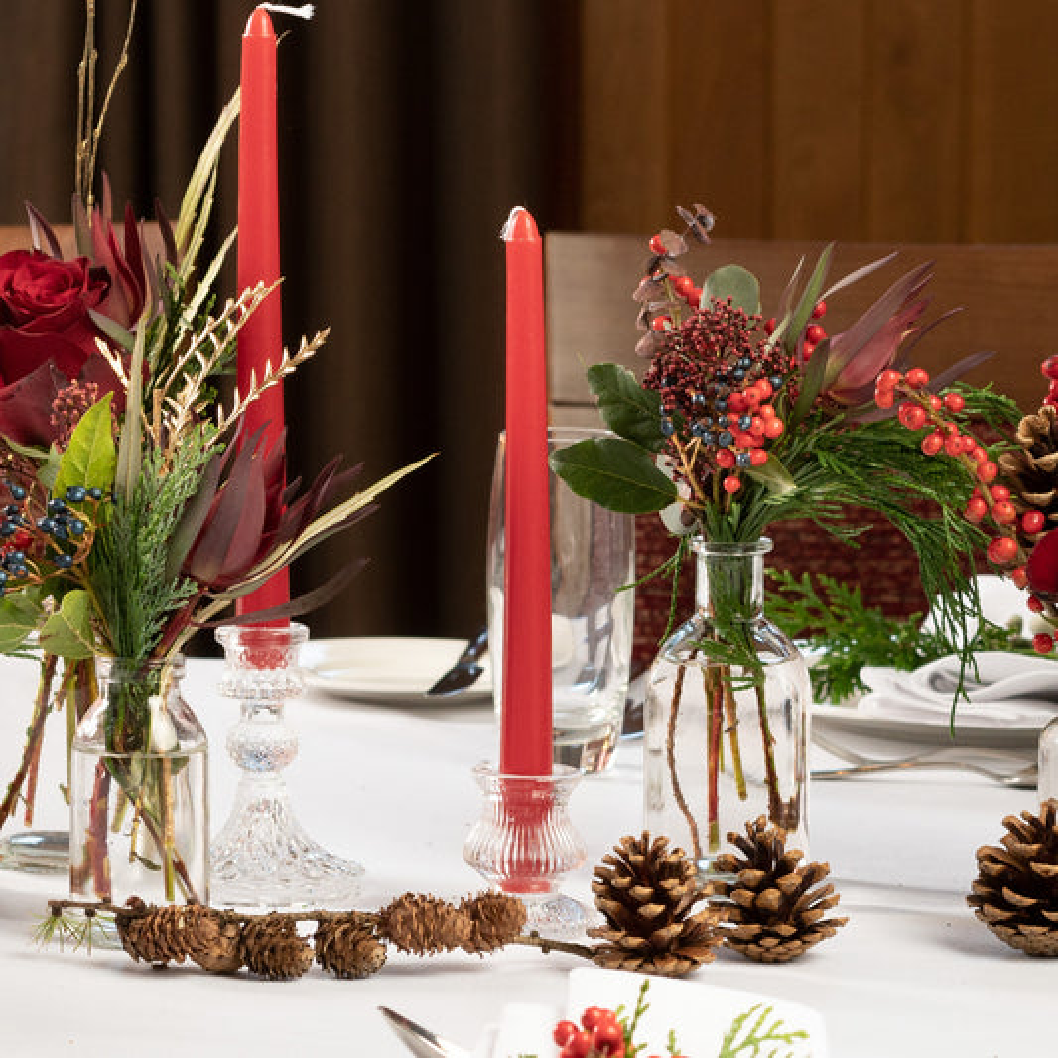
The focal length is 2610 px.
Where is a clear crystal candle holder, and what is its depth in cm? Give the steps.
Location: (263, 791)
Edges: (253, 626), (282, 906)
Span in the image = √((282 − 253)² + (906 − 626)²) = 281 px
Actual span ≈ 11.2 cm
Distance from the camera = focal length × actual span ÷ span in the image = 2610 × 11.2 ÷ 281 = 104.0 cm
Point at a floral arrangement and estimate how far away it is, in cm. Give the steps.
Location: (779, 463)
Edges: (707, 862), (826, 249)
Span in the image = √((826 − 707)² + (862 − 249)²) = 624 px
Actual span ≈ 24.3 cm
Distance from the camera = focal length × actual span ÷ span in the image = 2610 × 24.3 ÷ 624 = 101.6 cm
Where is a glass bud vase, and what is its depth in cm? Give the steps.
Location: (727, 713)
Edges: (703, 876), (735, 542)
Span in the image = √((735 − 703)² + (876 − 542)²) = 336 px
Actual span ≈ 13.2 cm
Distance from the camera = focal length × actual span ÷ span in the image = 2610 × 13.2 ÷ 336 = 102.5 cm
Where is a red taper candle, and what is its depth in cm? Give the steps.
Location: (261, 247)
Edges: (255, 8), (266, 604)
Span in the image = √((266 − 255)² + (604 − 8)²) = 596 px
Actual span ≈ 23.6 cm
Distance from the camera = focal length × actual span ÷ span in the image = 2610 × 23.6 ÷ 596 = 103.3 cm
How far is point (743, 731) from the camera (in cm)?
102.4
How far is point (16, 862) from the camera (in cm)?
107.4
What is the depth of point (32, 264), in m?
1.018
